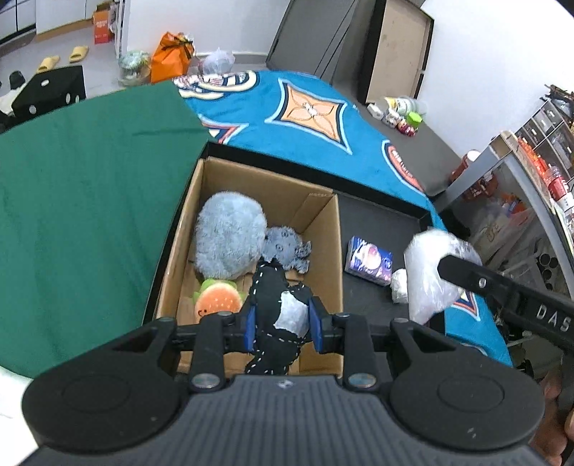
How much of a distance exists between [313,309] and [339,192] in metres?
0.34

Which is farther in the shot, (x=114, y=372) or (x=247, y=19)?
(x=247, y=19)

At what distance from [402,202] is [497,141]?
253 mm

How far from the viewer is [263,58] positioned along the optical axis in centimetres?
147.4

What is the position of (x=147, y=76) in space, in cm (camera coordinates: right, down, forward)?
(-68.0, -81.0, 102.4)

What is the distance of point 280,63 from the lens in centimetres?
143.1

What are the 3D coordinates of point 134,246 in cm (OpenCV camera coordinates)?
(-18.8, 1.0, 29.7)

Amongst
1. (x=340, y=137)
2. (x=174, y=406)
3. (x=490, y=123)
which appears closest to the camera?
(x=174, y=406)

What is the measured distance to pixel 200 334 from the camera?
0.08m

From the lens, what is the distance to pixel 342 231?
0.41 m

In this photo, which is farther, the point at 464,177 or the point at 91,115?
the point at 464,177

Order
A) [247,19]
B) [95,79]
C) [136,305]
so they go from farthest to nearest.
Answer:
1. [247,19]
2. [95,79]
3. [136,305]

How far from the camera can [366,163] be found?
51.9 centimetres

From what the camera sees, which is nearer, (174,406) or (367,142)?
(174,406)

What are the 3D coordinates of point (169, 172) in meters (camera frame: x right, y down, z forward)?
(-0.171, -0.098, 0.364)

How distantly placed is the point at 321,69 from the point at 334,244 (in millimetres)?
1314

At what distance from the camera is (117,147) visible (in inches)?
13.93

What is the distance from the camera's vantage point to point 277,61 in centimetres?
144.3

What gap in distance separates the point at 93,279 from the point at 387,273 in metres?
0.40

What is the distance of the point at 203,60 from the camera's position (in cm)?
113.7

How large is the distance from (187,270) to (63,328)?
17.8 centimetres

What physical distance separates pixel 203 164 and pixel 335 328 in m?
0.23

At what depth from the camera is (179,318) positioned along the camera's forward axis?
0.26m
